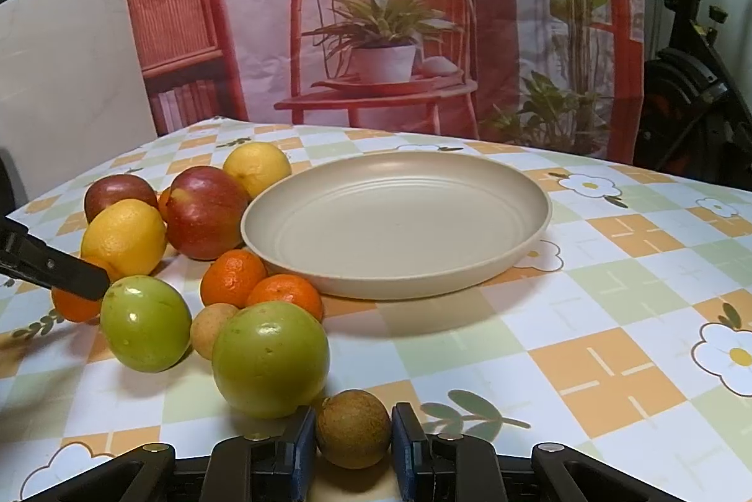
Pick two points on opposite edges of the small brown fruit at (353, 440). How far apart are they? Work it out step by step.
True size ≈ 2.5 cm
Opposite edges: (353, 389), (353, 470)
Apparent size = 470 - 389 = 81 px
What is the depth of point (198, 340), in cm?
20.8
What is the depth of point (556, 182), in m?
0.36
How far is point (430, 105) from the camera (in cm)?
98.2
